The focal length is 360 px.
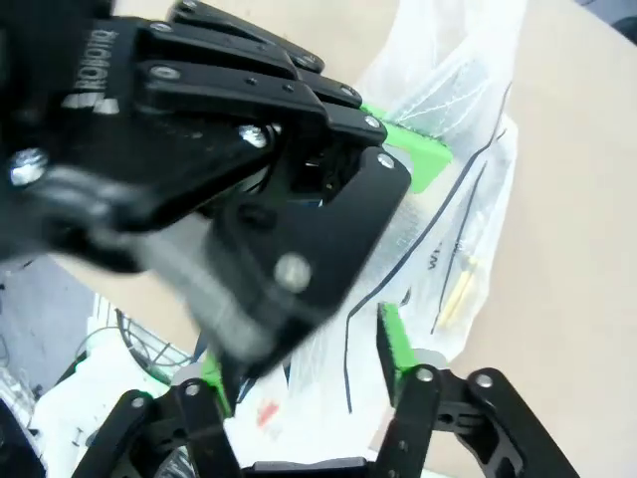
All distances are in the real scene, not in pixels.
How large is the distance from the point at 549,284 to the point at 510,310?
54mm

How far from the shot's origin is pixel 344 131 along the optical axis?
0.304 feet

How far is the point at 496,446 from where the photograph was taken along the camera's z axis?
0.253 ft

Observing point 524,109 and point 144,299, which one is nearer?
point 524,109

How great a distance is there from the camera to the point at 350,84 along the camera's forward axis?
1.127ft

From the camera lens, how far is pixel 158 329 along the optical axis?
0.461 metres

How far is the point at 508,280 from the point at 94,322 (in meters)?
0.793

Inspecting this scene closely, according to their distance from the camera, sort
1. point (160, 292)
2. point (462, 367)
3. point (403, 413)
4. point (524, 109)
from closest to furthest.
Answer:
point (403, 413)
point (524, 109)
point (462, 367)
point (160, 292)

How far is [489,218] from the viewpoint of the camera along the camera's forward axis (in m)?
0.339

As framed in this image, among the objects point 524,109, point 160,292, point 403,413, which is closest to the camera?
point 403,413

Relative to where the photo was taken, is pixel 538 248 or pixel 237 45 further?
pixel 538 248

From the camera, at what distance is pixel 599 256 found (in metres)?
0.314

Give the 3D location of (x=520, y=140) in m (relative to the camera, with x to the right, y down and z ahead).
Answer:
(0.203, -0.106, 0.316)

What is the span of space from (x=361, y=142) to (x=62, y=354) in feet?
7.732

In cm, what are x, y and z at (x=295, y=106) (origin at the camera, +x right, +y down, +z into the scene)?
(-0.6, -3.3, 8.2)

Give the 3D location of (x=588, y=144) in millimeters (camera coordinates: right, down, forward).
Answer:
(285, -107, 296)

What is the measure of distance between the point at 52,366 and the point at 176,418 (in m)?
2.505

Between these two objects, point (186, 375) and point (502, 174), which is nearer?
point (186, 375)

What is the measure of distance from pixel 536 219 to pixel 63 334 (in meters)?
2.238

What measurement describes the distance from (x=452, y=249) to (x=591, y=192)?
173 millimetres

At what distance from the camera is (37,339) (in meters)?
1.766

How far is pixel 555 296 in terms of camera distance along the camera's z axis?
335mm

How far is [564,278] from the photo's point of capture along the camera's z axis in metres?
0.329
